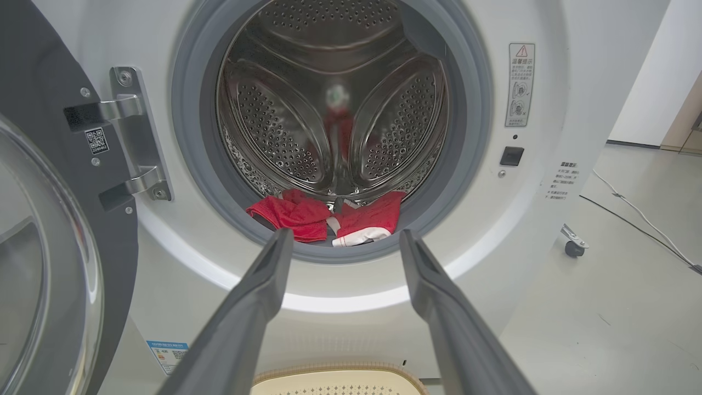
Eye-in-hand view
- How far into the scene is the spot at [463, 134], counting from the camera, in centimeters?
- 27.6 centimeters
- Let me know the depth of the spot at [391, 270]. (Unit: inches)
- 14.6 inches
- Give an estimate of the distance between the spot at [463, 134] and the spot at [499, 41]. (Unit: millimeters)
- 86 millimeters
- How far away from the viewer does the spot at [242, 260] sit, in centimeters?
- 35.2 centimeters
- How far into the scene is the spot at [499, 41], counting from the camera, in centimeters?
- 23.3 centimeters
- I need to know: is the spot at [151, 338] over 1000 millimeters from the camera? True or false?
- false
